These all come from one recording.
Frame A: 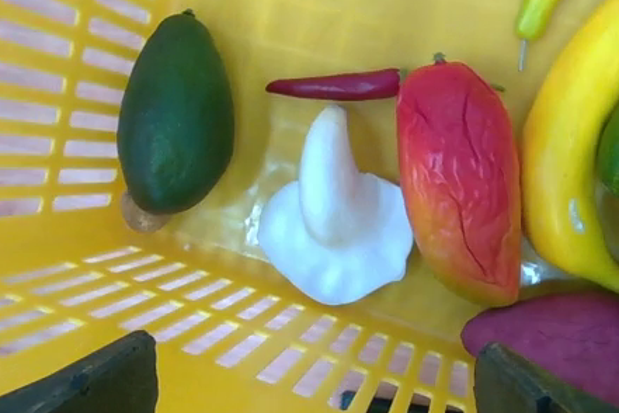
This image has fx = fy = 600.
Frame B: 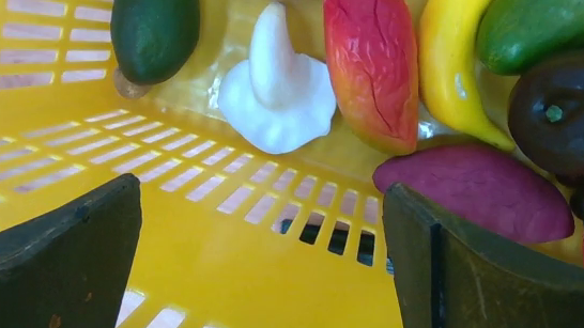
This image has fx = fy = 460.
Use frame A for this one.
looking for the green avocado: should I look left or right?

Left

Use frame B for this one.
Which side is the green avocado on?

Left

